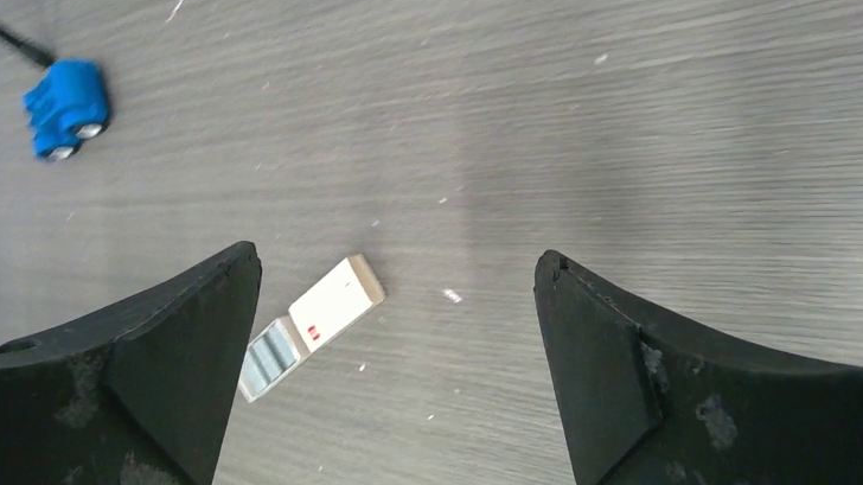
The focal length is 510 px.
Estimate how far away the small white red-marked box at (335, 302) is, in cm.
29.8
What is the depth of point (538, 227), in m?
0.25
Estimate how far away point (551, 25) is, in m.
0.24
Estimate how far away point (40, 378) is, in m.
0.06
